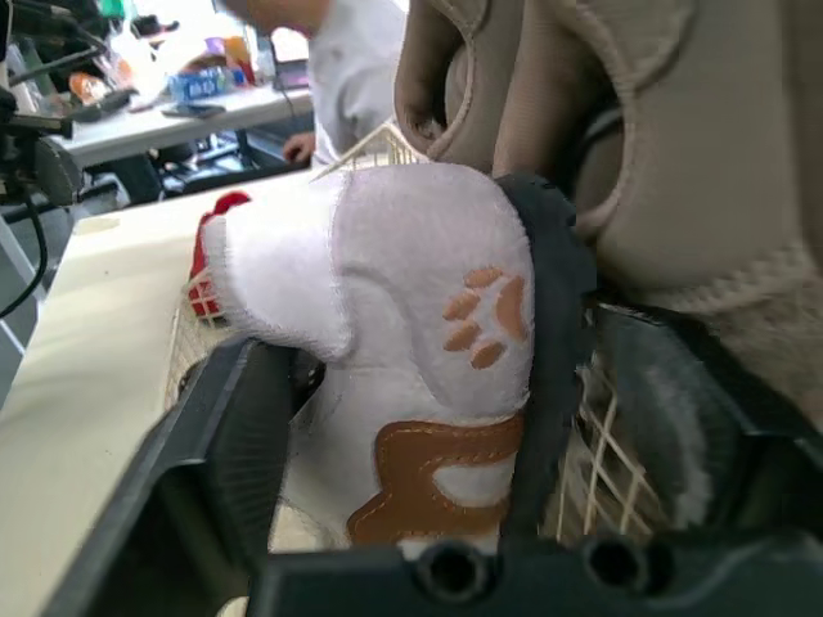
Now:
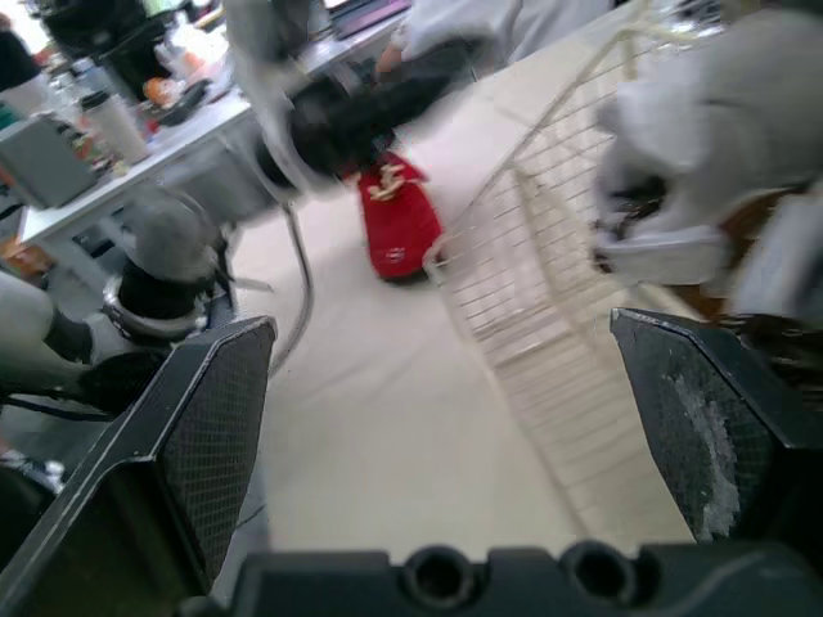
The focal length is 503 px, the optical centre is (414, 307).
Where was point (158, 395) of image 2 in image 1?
on the gripper
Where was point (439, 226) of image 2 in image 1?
hidden
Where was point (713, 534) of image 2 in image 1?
on the gripper
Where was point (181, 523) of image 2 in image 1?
on the gripper
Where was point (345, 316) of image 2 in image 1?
[141, 342]
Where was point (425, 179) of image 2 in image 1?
hidden
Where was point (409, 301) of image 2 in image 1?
[208, 340]
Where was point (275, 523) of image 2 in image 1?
out of view
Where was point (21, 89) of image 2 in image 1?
out of view
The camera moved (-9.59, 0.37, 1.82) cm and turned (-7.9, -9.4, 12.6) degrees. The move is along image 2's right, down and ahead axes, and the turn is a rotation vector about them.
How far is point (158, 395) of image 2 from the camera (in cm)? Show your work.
In image 1: it moves with the camera, so can't triangulate
Depth ≈ 6.6 cm
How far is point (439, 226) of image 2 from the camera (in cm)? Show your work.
In image 1: hidden, so can't triangulate
Depth ≈ 44.6 cm
